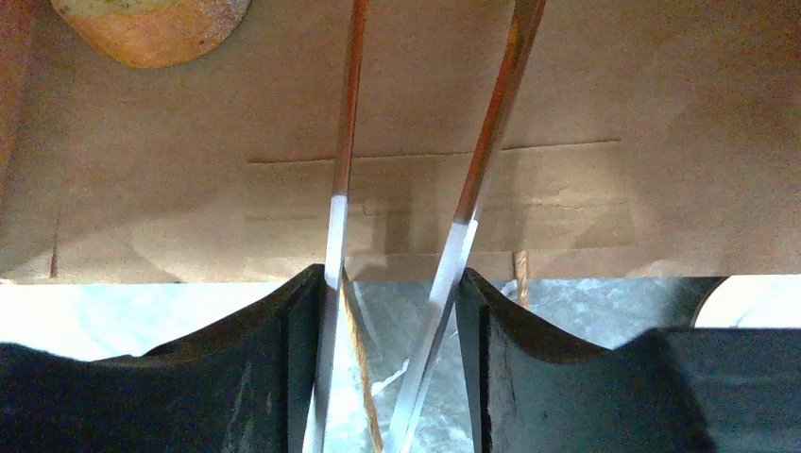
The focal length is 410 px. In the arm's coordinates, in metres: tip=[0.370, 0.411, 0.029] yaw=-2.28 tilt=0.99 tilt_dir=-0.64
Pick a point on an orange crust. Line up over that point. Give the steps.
Orange crust: at (157, 38)
Where the gripper would land: (398, 275)
Gap right in the image ~ -0.098 m
Gap up in the image ~ 0.098 m
Image right, in the arm's axes = (cos(yaw), sin(yaw)) = (cos(-2.28), sin(-2.28)) = (-0.651, -0.759)
Image up, in the arm's axes = (-sin(yaw), cos(yaw)) = (0.759, -0.651)
Move = gap right * image right + gap up * image up = -0.098 * (-0.651, -0.759) + 0.098 * (0.759, -0.651) = (0.138, 0.011) m
New position = tip + move = (0.370, 0.411) + (0.138, 0.011) = (0.508, 0.422) m
Distance to move = sqrt(0.138**2 + 0.011**2) = 0.138 m
Lined up before moving (within 0.02 m)? 0.138 >= 0.02, so no
